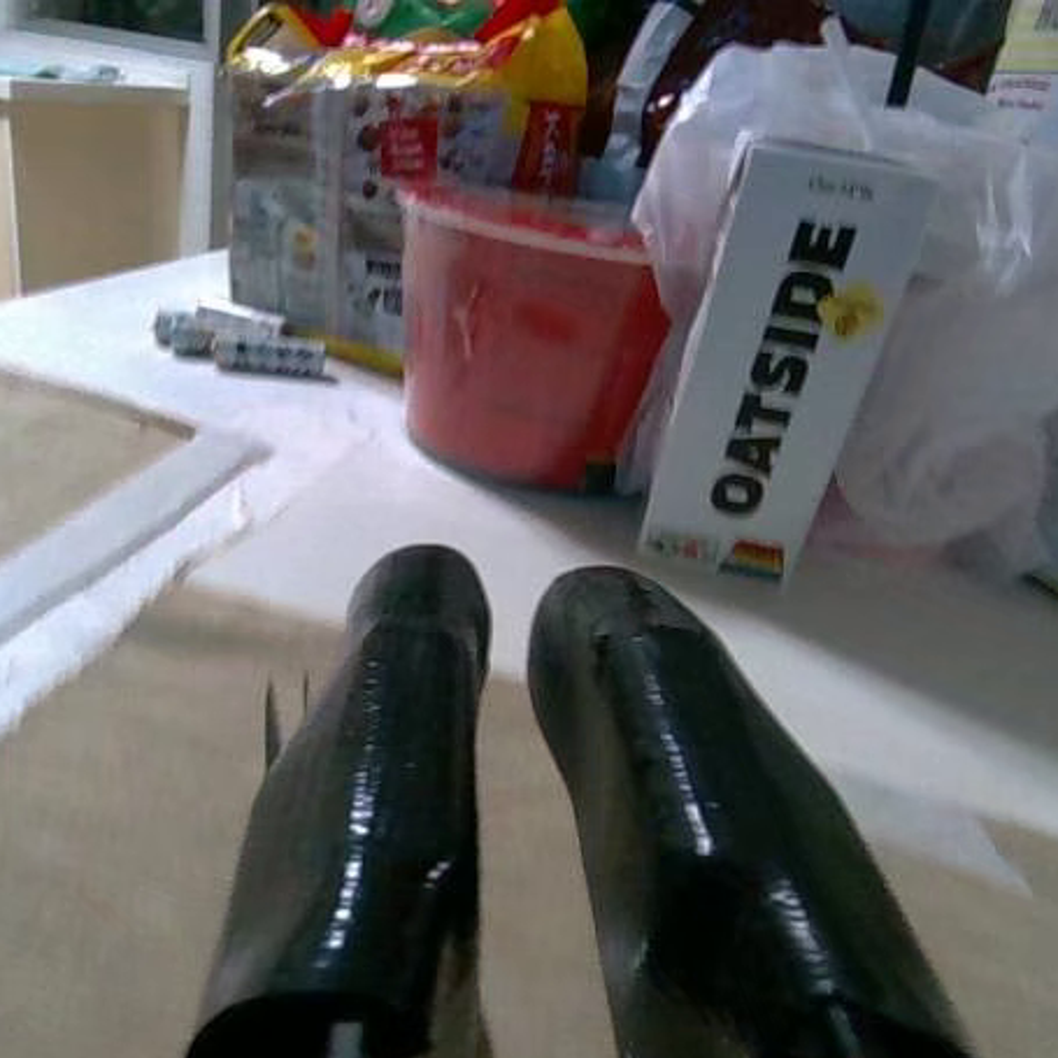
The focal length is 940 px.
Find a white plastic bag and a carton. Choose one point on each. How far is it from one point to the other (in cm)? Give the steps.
White plastic bag: at (1049, 268), depth ≈ 22.2 cm
Carton: at (821, 231), depth ≈ 22.8 cm
Gap across the image ≈ 5.3 cm
Depth gap = 22.8 − 22.2 = 0.6 cm
Total distance = √(gap across the image² + depth gap²) = √(5.3² + 0.6²) = 5.3 cm
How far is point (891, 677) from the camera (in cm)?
23.9
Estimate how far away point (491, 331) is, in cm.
29.4
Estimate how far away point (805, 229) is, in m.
0.23
